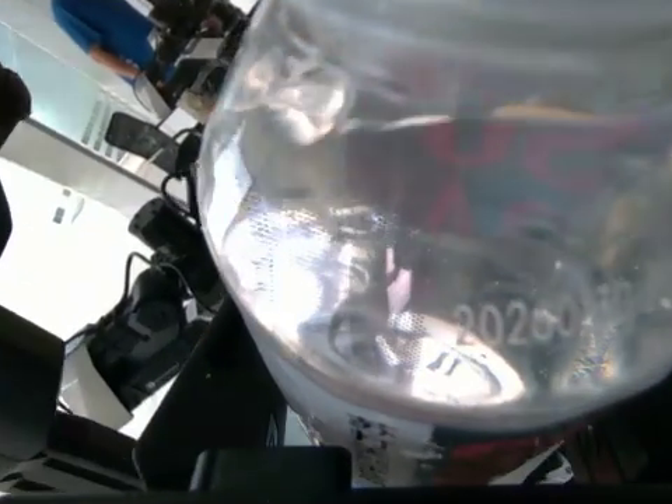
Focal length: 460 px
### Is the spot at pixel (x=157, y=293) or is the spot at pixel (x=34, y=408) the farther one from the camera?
The spot at pixel (x=157, y=293).

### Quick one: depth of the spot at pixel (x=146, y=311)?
522mm.

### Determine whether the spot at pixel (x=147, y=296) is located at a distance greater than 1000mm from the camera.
No.

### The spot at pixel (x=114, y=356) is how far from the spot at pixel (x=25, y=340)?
342mm.

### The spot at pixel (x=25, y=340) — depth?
212mm.

